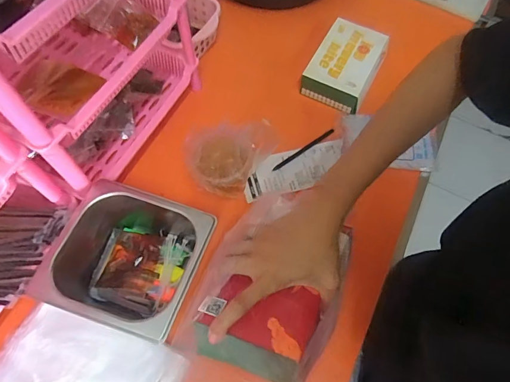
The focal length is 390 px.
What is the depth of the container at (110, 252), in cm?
51.2
